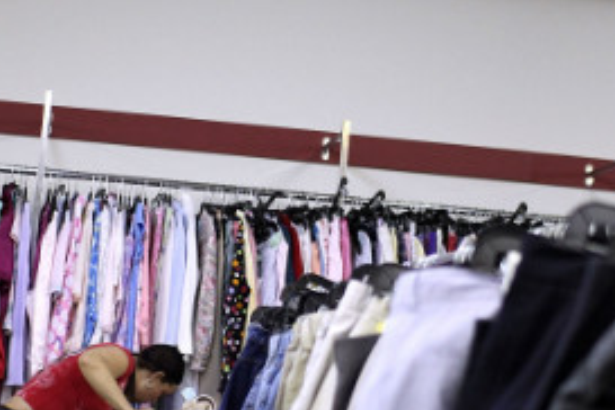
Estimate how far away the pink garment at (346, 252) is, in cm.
514.1
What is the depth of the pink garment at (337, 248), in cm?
510.2
